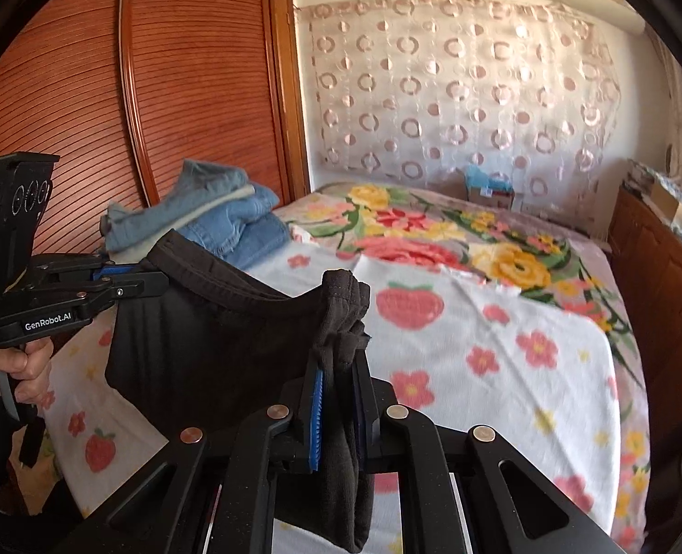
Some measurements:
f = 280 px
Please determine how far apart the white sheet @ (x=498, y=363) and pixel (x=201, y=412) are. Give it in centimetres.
about 26.2cm
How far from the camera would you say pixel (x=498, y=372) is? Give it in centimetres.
about 23.6cm
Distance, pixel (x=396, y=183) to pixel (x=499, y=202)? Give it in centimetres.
about 76.7cm
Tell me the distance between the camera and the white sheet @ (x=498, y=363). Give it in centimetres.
about 24.3cm
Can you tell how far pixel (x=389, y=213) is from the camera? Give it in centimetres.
about 113.5cm
